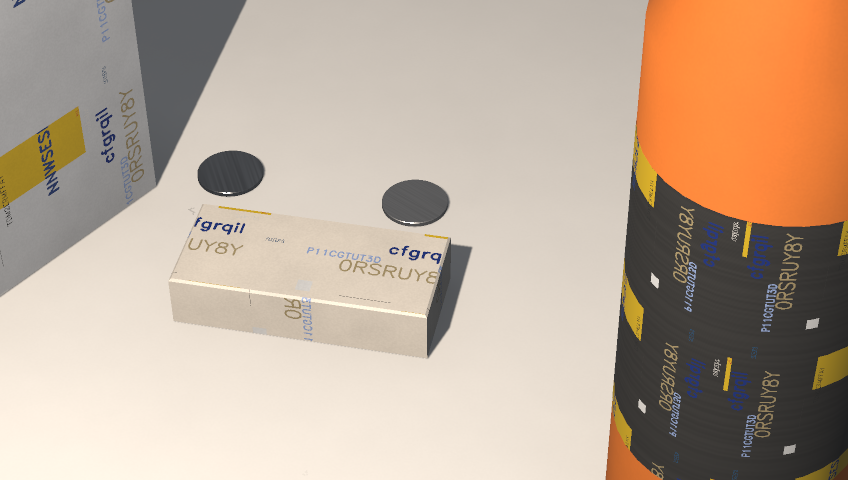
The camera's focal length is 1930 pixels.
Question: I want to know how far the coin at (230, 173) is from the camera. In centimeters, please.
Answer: 73.5 centimetres

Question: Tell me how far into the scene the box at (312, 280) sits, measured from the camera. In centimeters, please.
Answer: 66.4 centimetres

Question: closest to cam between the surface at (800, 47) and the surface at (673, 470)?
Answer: The surface at (800, 47)

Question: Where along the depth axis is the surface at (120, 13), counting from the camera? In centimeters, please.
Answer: 67.2 centimetres

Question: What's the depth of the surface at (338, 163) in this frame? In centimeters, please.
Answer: 74.2 centimetres

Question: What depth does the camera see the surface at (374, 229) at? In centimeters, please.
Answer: 68.3 centimetres

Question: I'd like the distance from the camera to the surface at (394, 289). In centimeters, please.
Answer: 66.0 centimetres

